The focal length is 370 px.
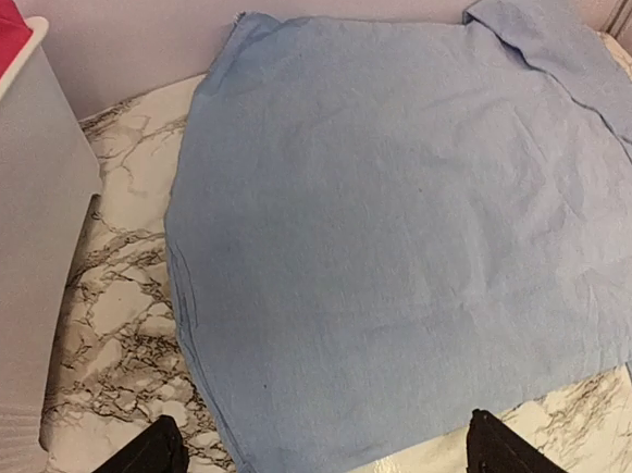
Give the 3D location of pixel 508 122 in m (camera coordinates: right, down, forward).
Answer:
(0.207, -0.124, 0.346)

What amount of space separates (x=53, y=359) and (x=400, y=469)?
0.942 ft

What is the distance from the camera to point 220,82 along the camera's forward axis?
14.00 inches

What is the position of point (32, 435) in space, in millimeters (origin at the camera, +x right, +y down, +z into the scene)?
(-212, 145, 188)

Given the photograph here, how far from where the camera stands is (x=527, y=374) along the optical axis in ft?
0.774

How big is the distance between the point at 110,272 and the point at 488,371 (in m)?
0.313

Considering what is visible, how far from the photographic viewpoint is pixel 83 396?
0.231m

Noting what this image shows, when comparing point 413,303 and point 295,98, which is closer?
point 413,303

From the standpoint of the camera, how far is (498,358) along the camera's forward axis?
24.3 centimetres

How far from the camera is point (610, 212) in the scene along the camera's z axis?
0.981 feet

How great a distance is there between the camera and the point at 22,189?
18.7cm

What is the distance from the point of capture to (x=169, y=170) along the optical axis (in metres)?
0.321

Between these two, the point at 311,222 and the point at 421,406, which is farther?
the point at 311,222

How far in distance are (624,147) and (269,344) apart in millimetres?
472

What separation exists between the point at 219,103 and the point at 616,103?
0.528m

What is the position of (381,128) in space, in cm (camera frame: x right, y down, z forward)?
(6.2, -10.3, 33.8)

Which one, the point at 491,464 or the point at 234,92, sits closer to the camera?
the point at 491,464

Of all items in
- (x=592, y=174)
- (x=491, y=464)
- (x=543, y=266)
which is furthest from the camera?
(x=592, y=174)

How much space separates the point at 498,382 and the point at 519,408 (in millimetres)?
28

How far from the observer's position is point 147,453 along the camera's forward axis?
0.233 ft

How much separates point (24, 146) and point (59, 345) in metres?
0.166

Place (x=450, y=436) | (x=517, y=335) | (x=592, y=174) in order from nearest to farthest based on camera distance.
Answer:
(x=450, y=436)
(x=517, y=335)
(x=592, y=174)

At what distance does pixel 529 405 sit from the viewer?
0.742 ft
